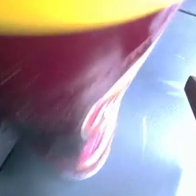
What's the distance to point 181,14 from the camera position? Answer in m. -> 0.282 metres.
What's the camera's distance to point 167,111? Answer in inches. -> 9.4 inches.
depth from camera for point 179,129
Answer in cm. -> 23.3 centimetres.
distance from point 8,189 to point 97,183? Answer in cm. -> 8.1 centimetres.
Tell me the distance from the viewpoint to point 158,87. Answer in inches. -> 9.7 inches.
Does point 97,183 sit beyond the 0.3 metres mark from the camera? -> Nope.
